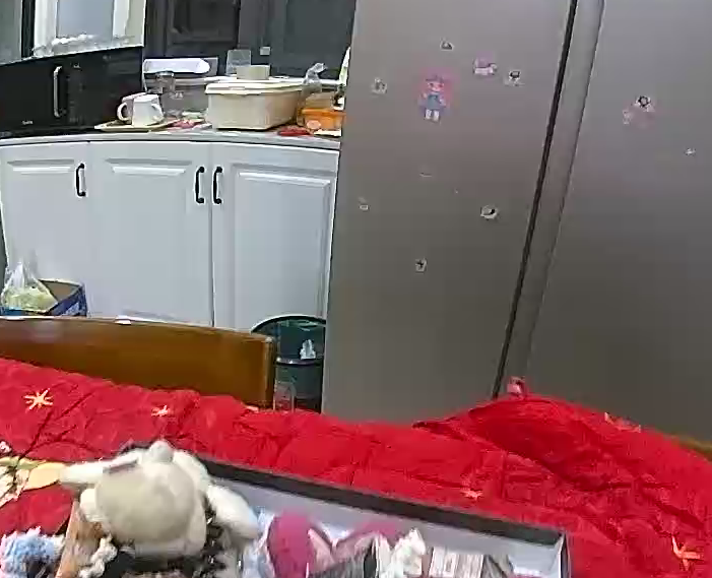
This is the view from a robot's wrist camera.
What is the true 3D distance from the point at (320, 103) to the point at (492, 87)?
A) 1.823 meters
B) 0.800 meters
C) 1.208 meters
B) 0.800 meters
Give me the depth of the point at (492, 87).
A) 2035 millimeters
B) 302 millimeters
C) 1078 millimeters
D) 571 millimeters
C) 1078 millimeters
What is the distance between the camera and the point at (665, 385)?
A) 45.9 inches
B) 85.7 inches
A) 45.9 inches
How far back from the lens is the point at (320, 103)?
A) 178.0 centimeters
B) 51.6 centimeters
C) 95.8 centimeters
A) 178.0 centimeters
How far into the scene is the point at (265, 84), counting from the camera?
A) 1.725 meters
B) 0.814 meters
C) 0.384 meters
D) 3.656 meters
A) 1.725 meters
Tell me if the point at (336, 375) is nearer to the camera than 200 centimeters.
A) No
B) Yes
B) Yes
